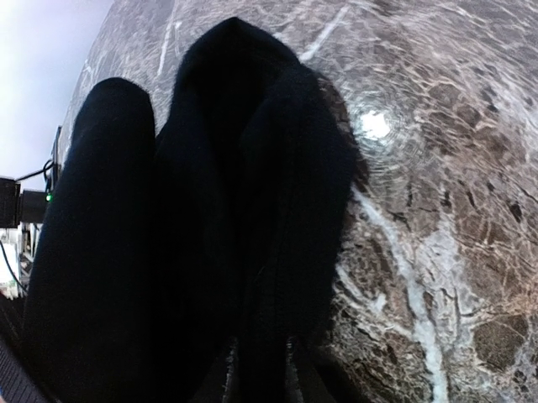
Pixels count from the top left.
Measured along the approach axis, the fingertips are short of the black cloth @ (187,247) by 2.0 centimetres.
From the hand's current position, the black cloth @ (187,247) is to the left.
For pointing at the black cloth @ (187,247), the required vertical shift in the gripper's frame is up.
